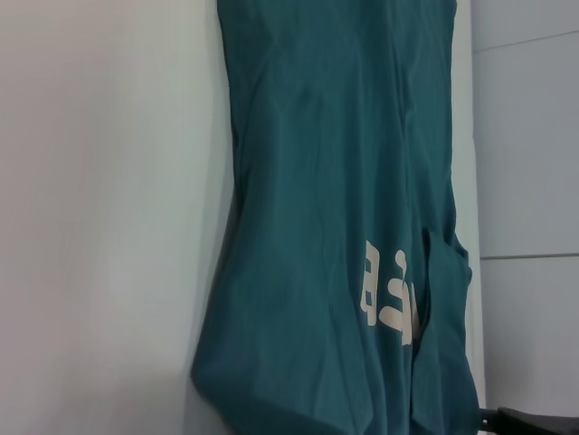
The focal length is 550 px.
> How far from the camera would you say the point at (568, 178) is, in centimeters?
89.5
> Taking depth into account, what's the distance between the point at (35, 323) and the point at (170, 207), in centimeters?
6.1
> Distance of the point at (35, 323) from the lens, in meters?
0.132
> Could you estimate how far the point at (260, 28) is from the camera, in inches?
9.1
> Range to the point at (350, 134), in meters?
0.340
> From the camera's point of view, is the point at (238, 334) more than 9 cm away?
Yes
